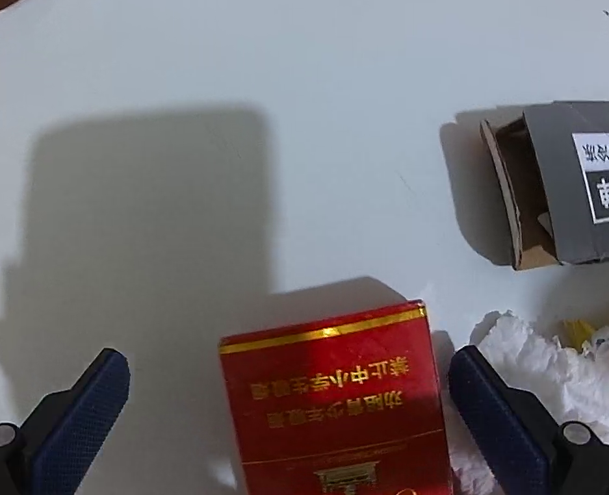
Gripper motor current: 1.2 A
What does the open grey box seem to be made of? It seems to be made of cardboard.
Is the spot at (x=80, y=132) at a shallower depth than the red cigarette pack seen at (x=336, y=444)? no
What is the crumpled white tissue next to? It is next to the red pack, on its right side.
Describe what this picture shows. A gripper's two dark blue-padded fingers are on either side of a red pack with gold Chinese writing on a white surface, with crumpled white tissue and an open dark grey box off to the right.
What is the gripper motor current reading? The gripper motor current is 1.2 A.
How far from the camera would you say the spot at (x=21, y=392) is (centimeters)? 12.3
